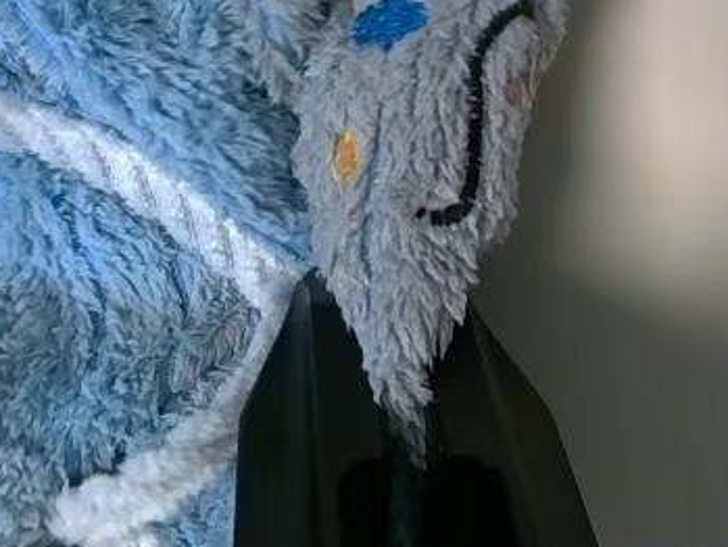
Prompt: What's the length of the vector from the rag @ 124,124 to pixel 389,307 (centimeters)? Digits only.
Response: 4.6

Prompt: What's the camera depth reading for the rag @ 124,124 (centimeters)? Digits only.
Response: 11.3

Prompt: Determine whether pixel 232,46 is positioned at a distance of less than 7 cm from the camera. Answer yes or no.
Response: No.

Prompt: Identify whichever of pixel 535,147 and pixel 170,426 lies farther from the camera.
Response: pixel 535,147

